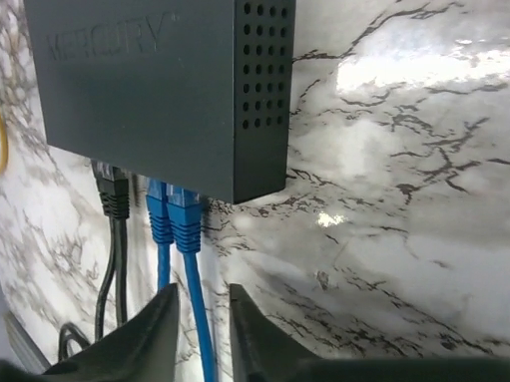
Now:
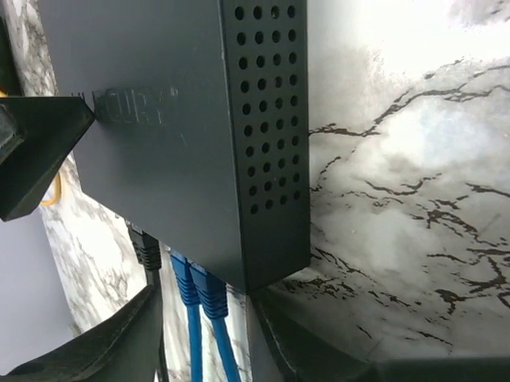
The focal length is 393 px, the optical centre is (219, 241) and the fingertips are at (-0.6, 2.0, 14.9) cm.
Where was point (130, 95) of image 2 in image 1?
[121, 28]
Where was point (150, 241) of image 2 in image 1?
[121, 188]
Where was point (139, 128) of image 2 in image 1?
[128, 61]
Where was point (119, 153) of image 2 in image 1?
[100, 96]
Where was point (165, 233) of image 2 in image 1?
[148, 163]
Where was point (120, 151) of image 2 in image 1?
[101, 94]
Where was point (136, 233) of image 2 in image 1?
[106, 181]
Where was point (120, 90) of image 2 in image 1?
[110, 25]
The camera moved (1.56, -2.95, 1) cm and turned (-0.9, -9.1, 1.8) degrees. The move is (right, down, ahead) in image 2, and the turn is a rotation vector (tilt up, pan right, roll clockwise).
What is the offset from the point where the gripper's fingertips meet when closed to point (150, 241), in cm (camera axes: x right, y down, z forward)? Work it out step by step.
In image 1: (121, 188)
Lens distortion: small
Without the rotation = (121, 188) rotated by (0.9, 9.1, -1.8) degrees = (183, 185)
Parallax in y = 185 - 241 = -56 px
Pixels from centre = 185 - 241 = -56 px
Depth = (focal length * move down - pixels from centre * move ahead) / parallax = (393 * (-2.95) - (-56) * 1) / (-56) = (-1159.35 - (-56)) / (-56) = -1103.35 / (-56) = 19.7 cm
Right of the camera = (x - centre x) * depth / focal length = (150 - 219) * 19.7 / 393 = -3.5 cm
Down from the camera = (y - centre y) * depth / focal length = (241 - 241) * 19.7 / 393 = 0.0 cm
Offset = (right, down, depth) - fingertips = (-3.5, 0.0, 19.7) - (-0.6, 2.0, 14.9) = (-2.9, -2.0, 4.8) cm
Between the fingers? no
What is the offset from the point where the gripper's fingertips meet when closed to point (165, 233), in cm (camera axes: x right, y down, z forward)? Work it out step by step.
In image 1: (148, 163)
Lens distortion: small
Without the rotation = (148, 163) rotated by (0.9, 9.1, -1.8) degrees = (209, 159)
Parallax in y = 159 - 233 = -74 px
Pixels from centre = 159 - 241 = -82 px
Depth = (focal length * move down - pixels from centre * move ahead) / parallax = (393 * (-2.95) - (-82) * 1) / (-74) = (-1159.35 - (-82)) / (-74) = -1077.35 / (-74) = 14.6 cm
Right of the camera = (x - centre x) * depth / focal length = (165 - 219) * 14.6 / 393 = -2.0 cm
Down from the camera = (y - centre y) * depth / focal length = (233 - 241) * 14.6 / 393 = -0.3 cm
Offset = (right, down, depth) - fingertips = (-2.0, -0.3, 14.6) - (-0.6, 2.0, 14.9) = (-1.4, -2.3, -0.3) cm
Between the fingers? no
